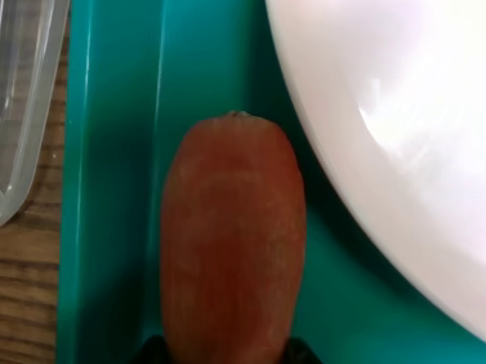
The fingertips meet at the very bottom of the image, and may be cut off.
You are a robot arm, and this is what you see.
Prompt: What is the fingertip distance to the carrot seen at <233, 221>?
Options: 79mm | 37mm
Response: 37mm

